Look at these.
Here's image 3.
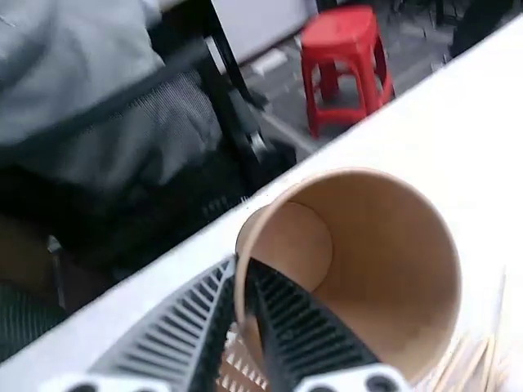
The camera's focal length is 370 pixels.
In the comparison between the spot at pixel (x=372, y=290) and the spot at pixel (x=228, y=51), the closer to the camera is the spot at pixel (x=372, y=290).
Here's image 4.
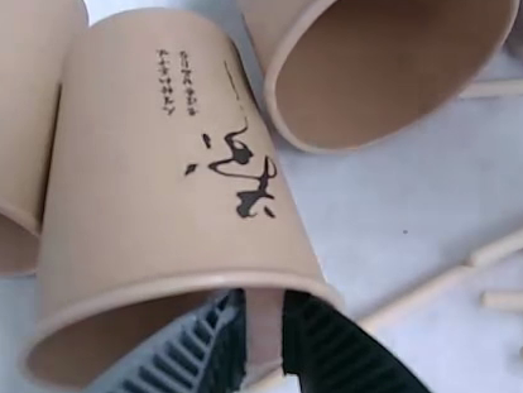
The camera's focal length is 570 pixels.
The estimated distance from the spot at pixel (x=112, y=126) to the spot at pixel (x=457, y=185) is 4.2 in.
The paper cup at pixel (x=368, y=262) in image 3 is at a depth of 7.0 in.
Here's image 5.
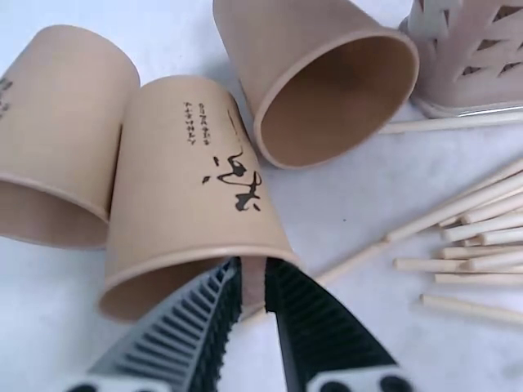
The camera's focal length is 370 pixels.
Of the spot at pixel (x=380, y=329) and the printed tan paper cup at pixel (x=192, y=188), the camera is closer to the printed tan paper cup at pixel (x=192, y=188).
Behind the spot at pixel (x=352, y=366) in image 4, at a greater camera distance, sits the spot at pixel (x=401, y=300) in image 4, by 2.5 in.
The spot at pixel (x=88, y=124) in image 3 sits 19.8 in from the camera.
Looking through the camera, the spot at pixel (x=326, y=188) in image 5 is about 7.2 in away.
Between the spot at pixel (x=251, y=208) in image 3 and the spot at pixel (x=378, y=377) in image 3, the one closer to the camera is the spot at pixel (x=378, y=377) in image 3.
